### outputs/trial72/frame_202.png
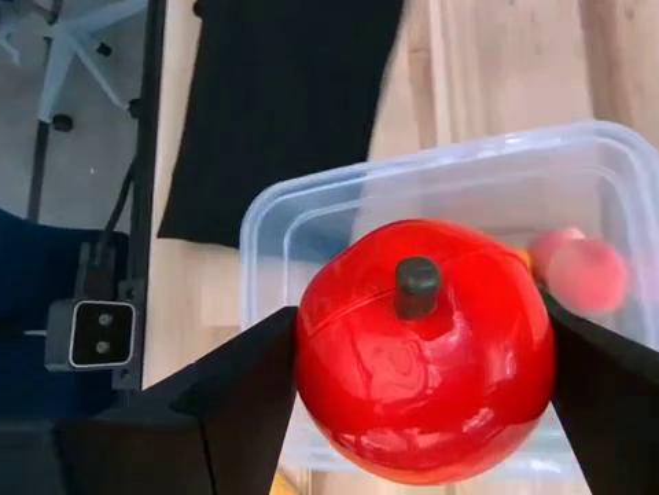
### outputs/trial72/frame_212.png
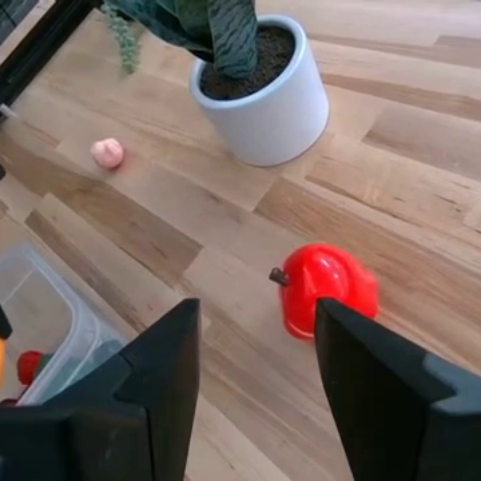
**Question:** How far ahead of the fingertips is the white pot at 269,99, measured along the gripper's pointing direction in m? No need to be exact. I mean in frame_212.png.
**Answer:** Approx. 0.22 metres

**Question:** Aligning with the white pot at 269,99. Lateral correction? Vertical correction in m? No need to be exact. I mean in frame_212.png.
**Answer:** Right by 0.02 metres and up by 0.04 metres

